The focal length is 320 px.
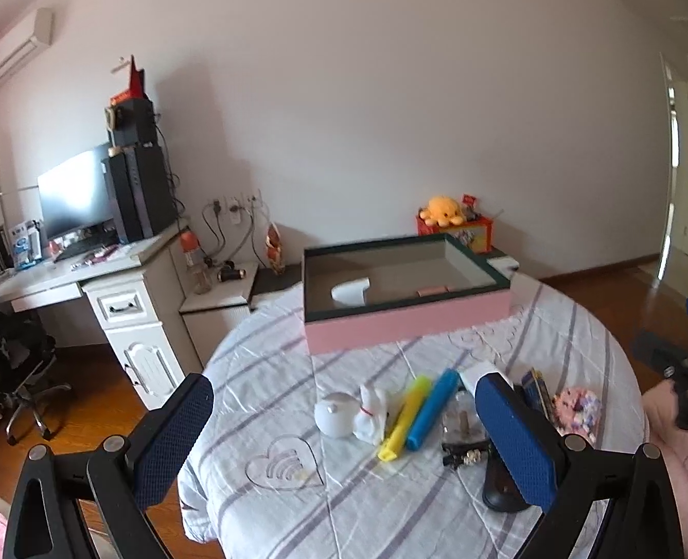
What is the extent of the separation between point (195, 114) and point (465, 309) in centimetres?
139.8

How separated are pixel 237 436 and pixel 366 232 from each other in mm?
1329

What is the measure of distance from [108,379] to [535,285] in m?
1.954

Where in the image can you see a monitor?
[74, 197]

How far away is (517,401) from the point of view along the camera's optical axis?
0.270 ft

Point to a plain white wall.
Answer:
(375, 100)

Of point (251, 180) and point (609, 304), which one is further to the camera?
point (609, 304)

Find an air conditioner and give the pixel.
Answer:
(10,56)

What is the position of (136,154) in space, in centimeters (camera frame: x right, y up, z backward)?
(-77.6, 47.4, -93.8)

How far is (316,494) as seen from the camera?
0.211m

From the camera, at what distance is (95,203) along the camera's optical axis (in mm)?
1111

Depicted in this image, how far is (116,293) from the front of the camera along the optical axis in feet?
2.965

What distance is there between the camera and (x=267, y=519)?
191 millimetres

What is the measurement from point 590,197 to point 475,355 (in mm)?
2060

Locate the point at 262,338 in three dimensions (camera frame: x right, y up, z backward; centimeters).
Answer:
(-11.3, -8.1, -42.4)

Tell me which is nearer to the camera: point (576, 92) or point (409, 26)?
point (409, 26)

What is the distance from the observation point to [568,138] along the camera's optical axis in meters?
1.436

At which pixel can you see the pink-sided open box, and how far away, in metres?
[403,329], 0.390 metres

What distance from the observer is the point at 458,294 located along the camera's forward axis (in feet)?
1.255

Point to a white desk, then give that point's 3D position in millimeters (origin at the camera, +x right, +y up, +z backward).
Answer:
(107, 275), at (-834, 19, -895)

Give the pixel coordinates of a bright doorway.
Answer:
(678, 167)

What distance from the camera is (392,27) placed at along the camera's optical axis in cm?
114.0

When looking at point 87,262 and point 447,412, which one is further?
point 87,262
